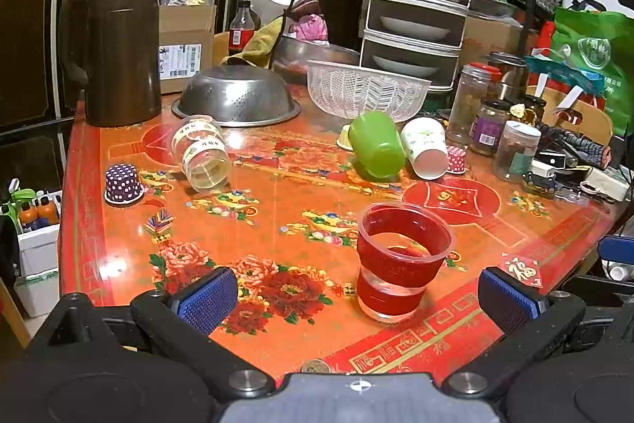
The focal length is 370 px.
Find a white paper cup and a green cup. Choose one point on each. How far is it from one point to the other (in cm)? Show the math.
White paper cup: at (426, 147), depth ≈ 51.2 cm
Green cup: at (376, 144), depth ≈ 48.9 cm
Gap in the image plane ≈ 7.1 cm
Depth gap = 51.2 - 48.9 = 2.3 cm
Straight-line distance = sqrt(gap in the image plane^2 + depth gap^2) = sqrt(7.1^2 + 2.3^2) = 7.5 cm
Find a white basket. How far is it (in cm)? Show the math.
Position in the image: (364, 90)
Edge pixels: (307, 84), (420, 105)
Size in the image = sqrt((420 - 307)^2 + (105 - 84)^2) = 115 px
Physical size ≈ 21.2 cm
Depth = focal length * physical size / size in the image = 370 * 21.2 / 115 = 68.2 cm
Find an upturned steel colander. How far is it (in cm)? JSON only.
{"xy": [237, 94], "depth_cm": 62.4}
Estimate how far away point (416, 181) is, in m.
0.53
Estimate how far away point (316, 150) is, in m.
0.57
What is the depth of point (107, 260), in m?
0.29
